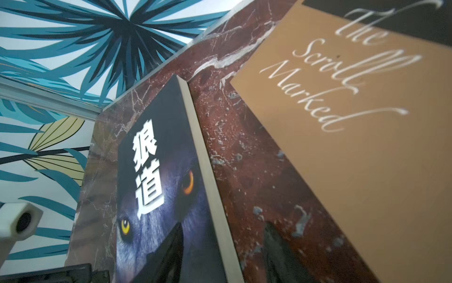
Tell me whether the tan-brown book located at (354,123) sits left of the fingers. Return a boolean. False
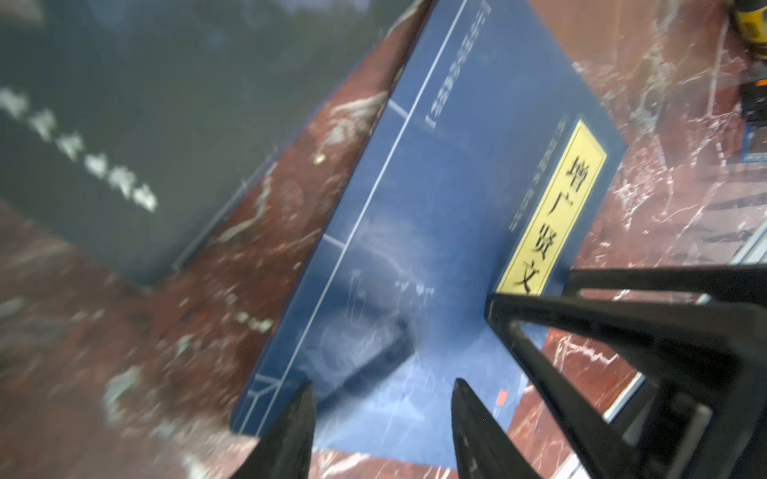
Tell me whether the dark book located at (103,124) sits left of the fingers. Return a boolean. True
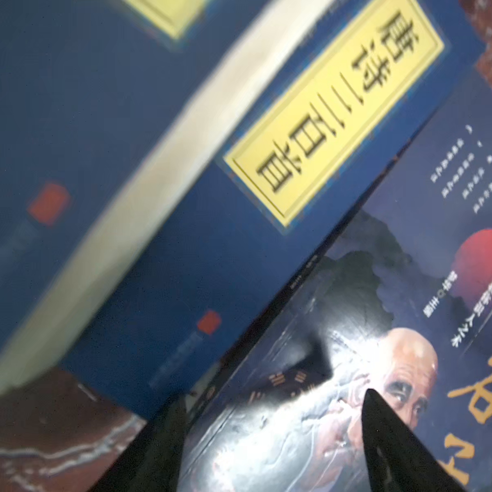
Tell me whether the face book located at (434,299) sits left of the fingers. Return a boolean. False
